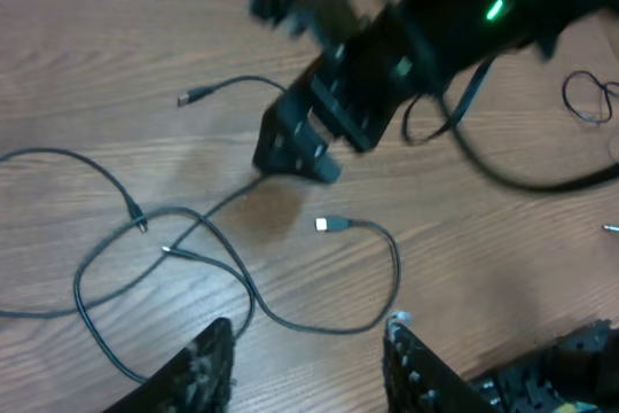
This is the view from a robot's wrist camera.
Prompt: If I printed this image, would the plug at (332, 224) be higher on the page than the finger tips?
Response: Yes.

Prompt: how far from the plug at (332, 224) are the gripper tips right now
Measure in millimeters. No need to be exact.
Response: 369 mm.

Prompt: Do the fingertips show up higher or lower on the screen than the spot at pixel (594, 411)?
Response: Higher.

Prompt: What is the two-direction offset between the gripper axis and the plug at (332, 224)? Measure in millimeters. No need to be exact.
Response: Right: 22 mm, down: 151 mm.

